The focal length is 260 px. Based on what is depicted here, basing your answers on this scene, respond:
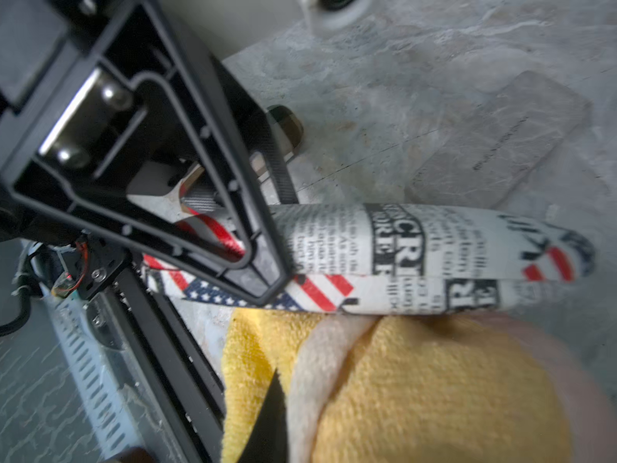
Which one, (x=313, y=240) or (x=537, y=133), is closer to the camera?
(x=313, y=240)

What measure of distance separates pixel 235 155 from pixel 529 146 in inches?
10.71

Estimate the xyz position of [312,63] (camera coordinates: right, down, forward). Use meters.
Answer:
(0.005, -0.220, 0.362)

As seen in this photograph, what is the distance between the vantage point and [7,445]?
285 mm

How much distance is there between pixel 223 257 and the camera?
77 millimetres

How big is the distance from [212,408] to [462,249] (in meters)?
0.272

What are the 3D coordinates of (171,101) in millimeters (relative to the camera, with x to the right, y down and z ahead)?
(-37, -33, 69)

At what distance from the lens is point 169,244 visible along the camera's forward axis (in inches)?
3.14

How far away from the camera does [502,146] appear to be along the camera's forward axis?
236 millimetres

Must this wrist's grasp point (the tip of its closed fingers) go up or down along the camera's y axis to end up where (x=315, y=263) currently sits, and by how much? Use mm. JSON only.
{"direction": "up", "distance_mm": 41}

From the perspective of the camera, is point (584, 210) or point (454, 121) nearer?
point (584, 210)

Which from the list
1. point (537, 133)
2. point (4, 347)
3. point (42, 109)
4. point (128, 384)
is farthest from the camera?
point (4, 347)

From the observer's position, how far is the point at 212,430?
0.802 ft

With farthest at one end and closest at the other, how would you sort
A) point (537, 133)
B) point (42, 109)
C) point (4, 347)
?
point (4, 347), point (537, 133), point (42, 109)

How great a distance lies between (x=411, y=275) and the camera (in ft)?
0.255

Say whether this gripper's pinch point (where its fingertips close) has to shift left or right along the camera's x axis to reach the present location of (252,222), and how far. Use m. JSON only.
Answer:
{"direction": "left", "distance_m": 0.020}

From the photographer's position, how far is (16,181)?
0.066 meters

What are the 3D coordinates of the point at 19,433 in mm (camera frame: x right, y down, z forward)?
(-324, 210, 287)

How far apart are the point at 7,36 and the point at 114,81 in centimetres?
2.4

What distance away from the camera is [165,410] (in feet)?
0.847

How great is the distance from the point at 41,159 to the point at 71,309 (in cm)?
36.2

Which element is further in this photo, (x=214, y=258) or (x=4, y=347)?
(x=4, y=347)

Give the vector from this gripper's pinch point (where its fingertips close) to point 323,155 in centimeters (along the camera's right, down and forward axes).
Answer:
(1.5, -13.5, 21.7)

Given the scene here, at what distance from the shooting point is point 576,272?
3.23 inches

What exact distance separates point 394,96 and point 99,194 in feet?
1.071

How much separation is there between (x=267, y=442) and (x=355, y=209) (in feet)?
0.222

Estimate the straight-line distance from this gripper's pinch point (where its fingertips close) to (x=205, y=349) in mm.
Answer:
221
